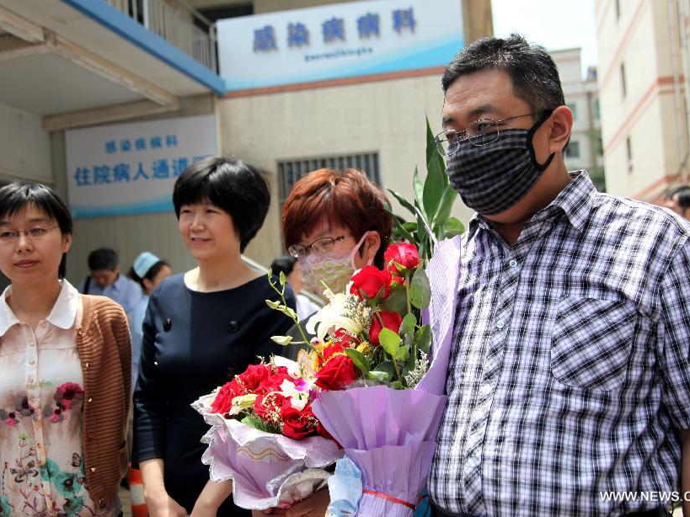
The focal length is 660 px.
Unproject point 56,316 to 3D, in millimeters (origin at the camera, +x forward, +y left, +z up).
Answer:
(2327, 1017, -203)

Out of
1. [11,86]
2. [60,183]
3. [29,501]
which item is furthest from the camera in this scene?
[60,183]

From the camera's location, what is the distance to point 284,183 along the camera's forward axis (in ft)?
27.8

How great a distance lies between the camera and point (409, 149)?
26.6 ft

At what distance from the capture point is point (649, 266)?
4.31 feet

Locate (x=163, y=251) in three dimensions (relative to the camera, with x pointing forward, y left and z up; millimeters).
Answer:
(8175, 2244, 89)

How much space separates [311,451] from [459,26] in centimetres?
690

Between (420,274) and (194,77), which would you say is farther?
(194,77)

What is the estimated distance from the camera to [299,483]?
1577 mm

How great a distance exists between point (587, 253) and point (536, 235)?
0.13 metres

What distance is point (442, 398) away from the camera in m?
1.47

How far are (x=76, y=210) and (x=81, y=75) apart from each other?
1977 mm

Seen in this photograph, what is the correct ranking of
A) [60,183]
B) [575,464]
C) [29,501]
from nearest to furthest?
[575,464] → [29,501] → [60,183]

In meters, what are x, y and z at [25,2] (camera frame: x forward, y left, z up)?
(5.25, 2.53, 2.04)

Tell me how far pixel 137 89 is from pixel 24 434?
5.76 m

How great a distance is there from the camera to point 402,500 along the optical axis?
57.9 inches

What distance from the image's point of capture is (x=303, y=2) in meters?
9.09

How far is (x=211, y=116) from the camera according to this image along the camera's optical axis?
8.12 metres

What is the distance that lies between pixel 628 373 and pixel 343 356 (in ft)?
1.98

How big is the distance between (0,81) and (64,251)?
16.6 feet

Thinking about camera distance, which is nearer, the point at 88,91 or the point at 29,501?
the point at 29,501

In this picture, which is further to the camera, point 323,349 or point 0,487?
point 0,487

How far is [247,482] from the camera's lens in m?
1.64
